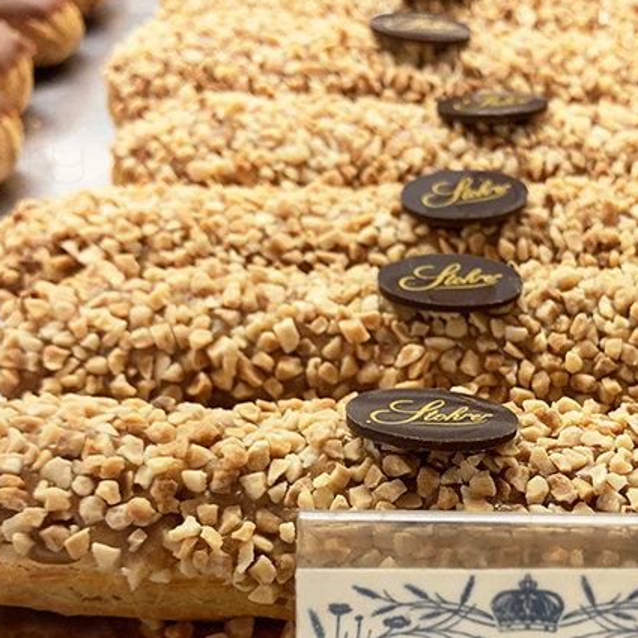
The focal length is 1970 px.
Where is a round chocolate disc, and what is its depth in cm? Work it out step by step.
Location: (431, 420)
Edges: (345, 414), (518, 428)
Apparent span = √((518 − 345)² + (428 − 414)²) = 174 px
True span ≈ 2.2 cm
Depth = focal length × true span / apparent span = 1970 × 2.2 / 174 = 24.9 cm
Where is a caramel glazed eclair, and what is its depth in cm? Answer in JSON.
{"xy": [276, 459], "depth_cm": 25.1}
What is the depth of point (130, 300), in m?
0.283
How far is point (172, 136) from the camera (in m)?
0.321
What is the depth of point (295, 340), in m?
0.279
